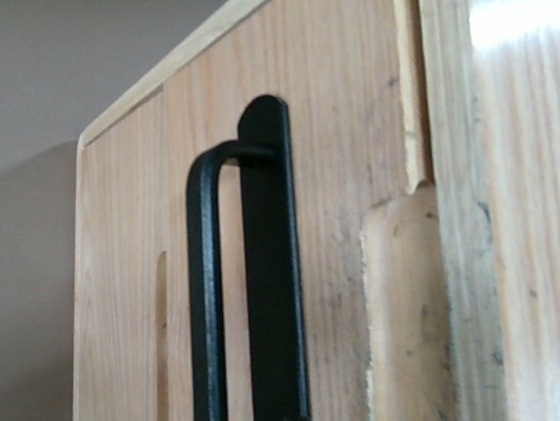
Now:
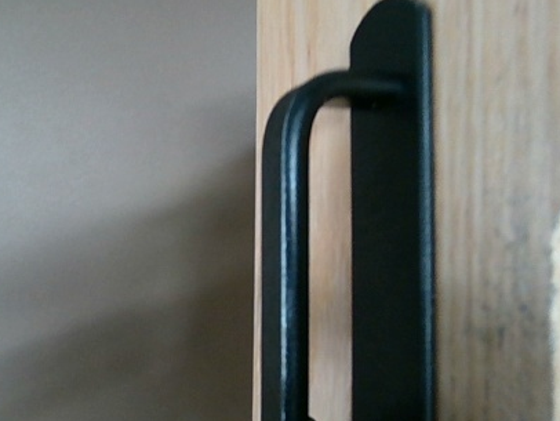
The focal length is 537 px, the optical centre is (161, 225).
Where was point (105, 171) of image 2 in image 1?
out of view
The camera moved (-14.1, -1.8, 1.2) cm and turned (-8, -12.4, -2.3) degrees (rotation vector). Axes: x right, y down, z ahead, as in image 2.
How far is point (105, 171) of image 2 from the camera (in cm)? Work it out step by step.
Same point in image 1: out of view, so can't triangulate
Estimated depth ~ 37.7 cm
